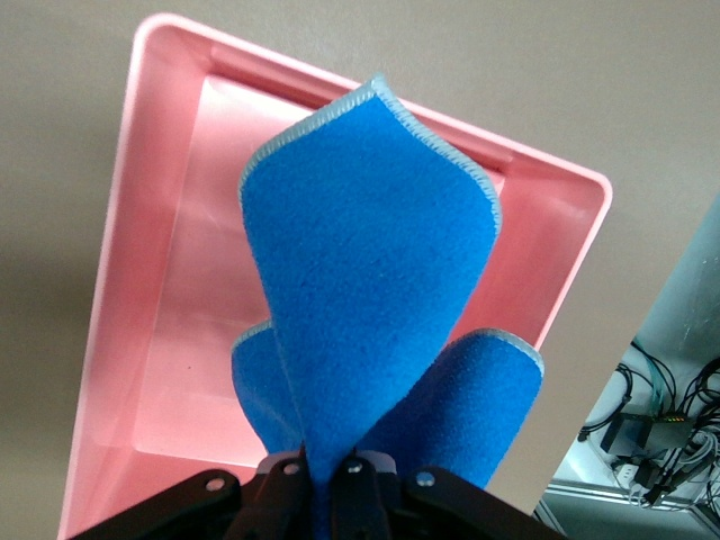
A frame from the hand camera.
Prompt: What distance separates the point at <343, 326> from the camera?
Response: Around 125 mm.

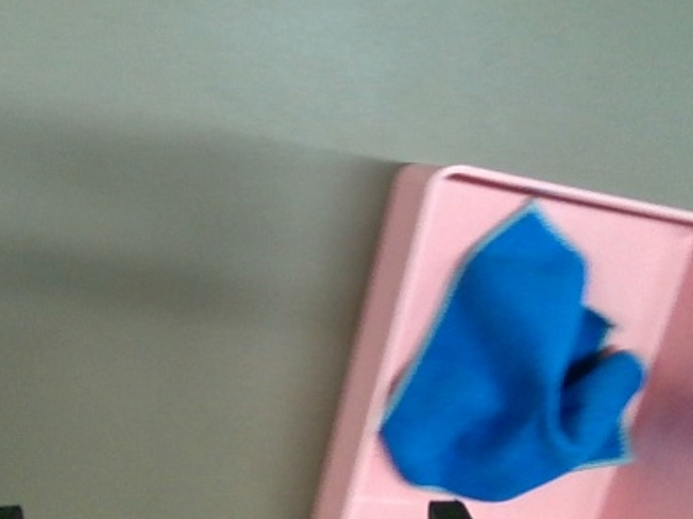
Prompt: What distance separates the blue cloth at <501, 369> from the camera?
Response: Around 467 mm.

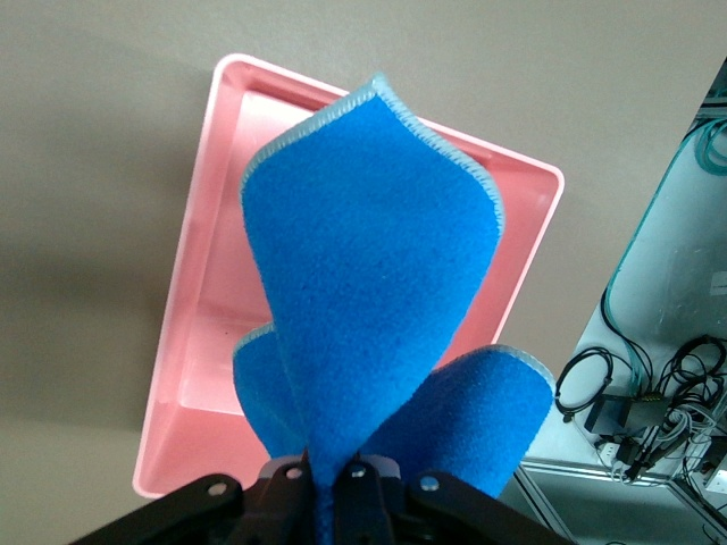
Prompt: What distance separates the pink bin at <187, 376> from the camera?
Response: Around 412 mm.

